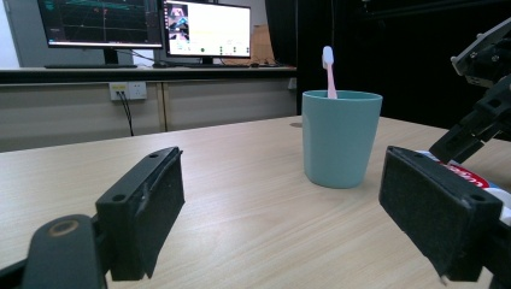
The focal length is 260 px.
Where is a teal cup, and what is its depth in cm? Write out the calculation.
Pixel: (341, 139)
Endpoints: (303, 139), (374, 139)
Size in the image = 374 − 303 = 71 px
Physical size ≈ 7.6 cm
Depth = focal length × physical size ÷ size in the image = 260 × 7.6 ÷ 71 = 27.8 cm
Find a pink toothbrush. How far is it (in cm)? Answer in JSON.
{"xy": [329, 72], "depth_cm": 34.4}
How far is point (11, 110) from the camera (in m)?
1.10
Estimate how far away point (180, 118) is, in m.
1.53
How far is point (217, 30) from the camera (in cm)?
176.5
